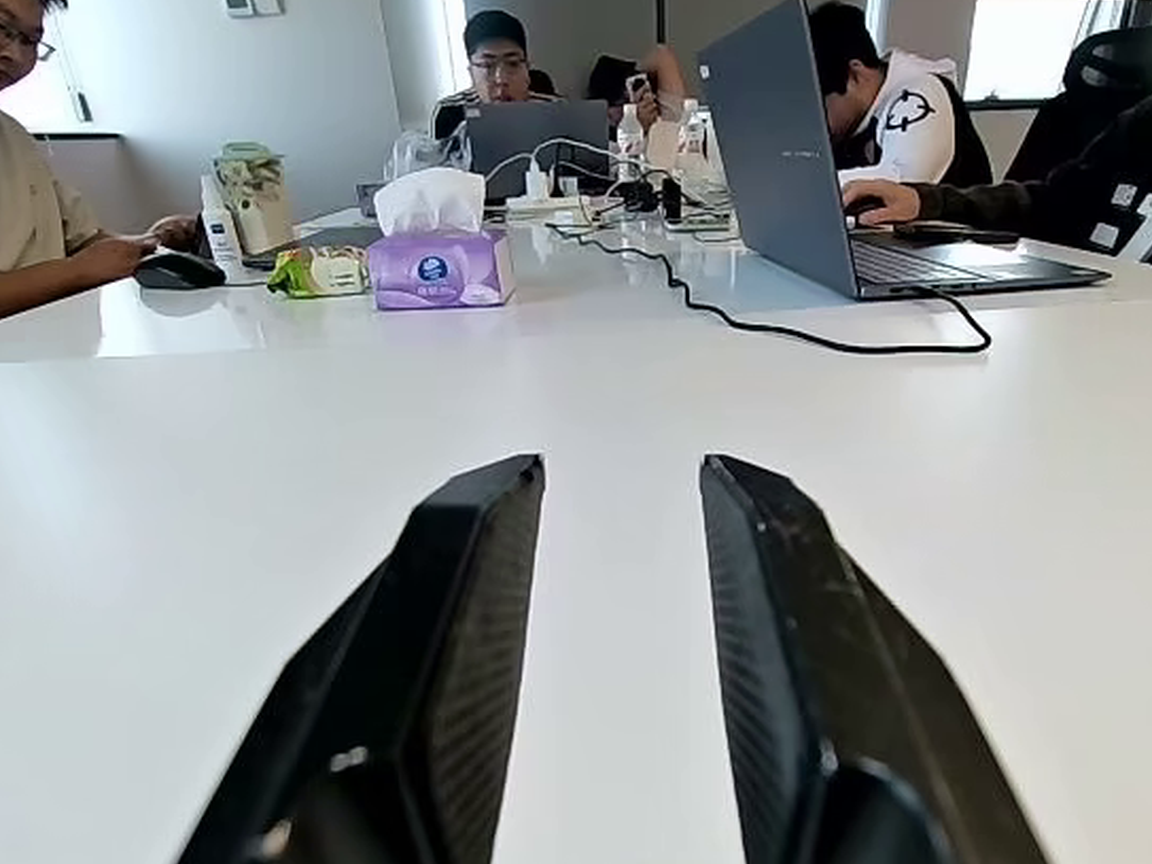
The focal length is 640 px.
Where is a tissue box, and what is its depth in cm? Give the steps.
Pixel: (421, 270)
Opposite edges: (439, 232), (442, 306)
Size in pixels = √((442 - 439)² + (306 - 232)²) = 74 px
Real size ≈ 6.6 cm
Depth = focal length · real size / size in pixels = 640 · 6.6 / 74 = 57.1 cm
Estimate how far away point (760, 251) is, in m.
0.804
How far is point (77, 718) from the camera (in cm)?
18.6
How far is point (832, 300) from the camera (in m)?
0.592
